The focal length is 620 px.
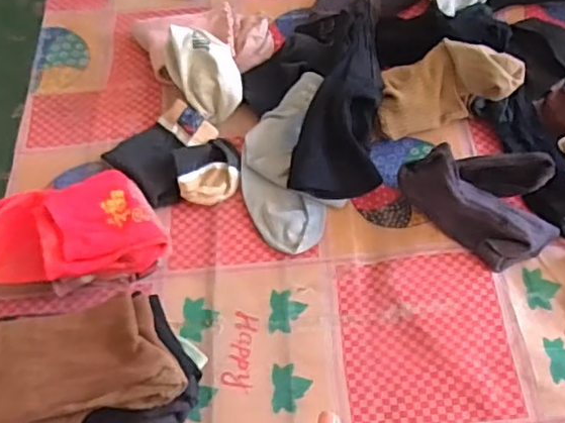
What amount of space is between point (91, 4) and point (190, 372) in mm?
516

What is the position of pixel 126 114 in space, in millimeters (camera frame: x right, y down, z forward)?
(-174, -110, 704)

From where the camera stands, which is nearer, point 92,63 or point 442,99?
point 442,99

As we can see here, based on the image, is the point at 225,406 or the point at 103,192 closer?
the point at 225,406

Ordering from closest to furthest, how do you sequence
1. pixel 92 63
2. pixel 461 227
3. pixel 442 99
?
1. pixel 461 227
2. pixel 442 99
3. pixel 92 63

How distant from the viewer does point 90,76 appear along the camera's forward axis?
0.743m

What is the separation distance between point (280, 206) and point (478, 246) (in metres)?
0.197

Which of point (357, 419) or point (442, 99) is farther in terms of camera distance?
point (442, 99)

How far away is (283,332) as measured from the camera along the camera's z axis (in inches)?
22.38

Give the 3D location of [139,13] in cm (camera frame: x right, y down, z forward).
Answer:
(-17.9, -25.1, 78.2)

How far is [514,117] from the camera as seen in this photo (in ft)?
2.086

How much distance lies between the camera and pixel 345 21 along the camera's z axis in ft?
2.170

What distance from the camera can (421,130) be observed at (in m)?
0.651

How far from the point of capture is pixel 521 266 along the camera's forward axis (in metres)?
0.577

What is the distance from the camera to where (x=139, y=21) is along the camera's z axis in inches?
29.30

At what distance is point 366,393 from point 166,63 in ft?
1.335

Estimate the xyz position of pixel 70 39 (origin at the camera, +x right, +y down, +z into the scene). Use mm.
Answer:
(-261, -212, 771)

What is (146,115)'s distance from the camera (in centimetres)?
70.3

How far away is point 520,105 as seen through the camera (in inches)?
25.10

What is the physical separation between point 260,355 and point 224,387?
40 mm

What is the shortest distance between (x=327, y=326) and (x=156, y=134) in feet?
0.916

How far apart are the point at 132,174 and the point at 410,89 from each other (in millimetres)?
301

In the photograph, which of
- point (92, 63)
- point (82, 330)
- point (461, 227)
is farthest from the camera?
point (92, 63)
